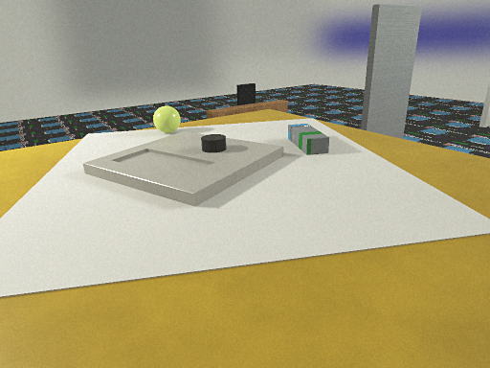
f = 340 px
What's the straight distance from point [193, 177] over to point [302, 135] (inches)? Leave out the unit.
6.7
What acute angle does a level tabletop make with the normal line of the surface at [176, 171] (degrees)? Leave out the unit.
86
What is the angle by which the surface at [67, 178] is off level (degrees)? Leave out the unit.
0
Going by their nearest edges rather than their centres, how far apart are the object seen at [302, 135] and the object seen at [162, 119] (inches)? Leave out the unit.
7.0
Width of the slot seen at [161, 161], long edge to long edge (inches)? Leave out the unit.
2.1
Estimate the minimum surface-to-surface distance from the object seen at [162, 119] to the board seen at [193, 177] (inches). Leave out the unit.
1.5
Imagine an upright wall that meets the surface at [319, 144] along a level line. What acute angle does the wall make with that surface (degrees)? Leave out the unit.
0
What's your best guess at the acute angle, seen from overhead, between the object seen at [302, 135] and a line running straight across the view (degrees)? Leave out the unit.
80
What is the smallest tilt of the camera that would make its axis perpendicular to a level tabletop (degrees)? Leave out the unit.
68
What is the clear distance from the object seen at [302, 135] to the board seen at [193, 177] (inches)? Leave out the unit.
1.1
